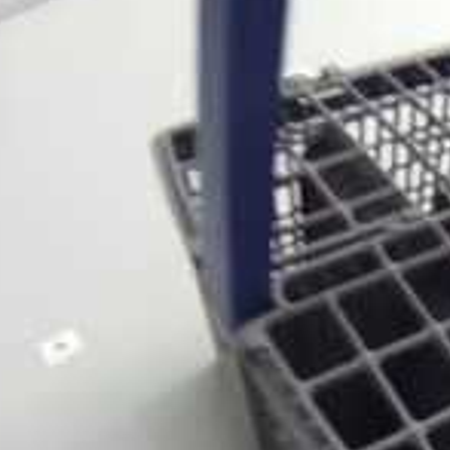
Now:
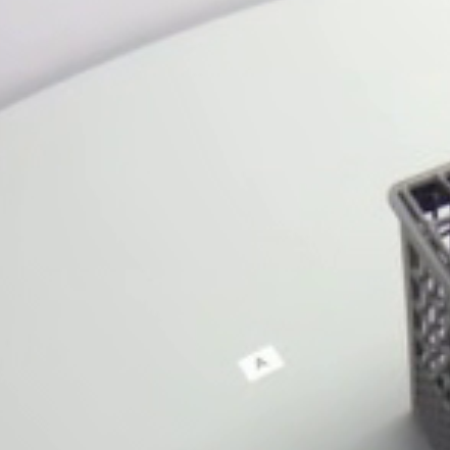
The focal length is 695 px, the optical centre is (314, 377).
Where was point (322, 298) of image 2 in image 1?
[126, 269]
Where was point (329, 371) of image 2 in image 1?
[129, 342]
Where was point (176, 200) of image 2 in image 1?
out of view
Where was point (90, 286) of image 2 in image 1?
out of view
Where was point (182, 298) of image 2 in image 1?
out of view
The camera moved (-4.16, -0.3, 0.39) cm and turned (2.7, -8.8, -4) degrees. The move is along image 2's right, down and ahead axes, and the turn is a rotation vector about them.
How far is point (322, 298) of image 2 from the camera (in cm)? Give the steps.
Same point in image 1: (126, 269)
Lens distortion: too large to triangulate
Depth by eye ≈ 33.9 cm
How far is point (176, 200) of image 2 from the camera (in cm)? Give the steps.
Same point in image 1: out of view, so can't triangulate
Depth by eye ≈ 40.2 cm
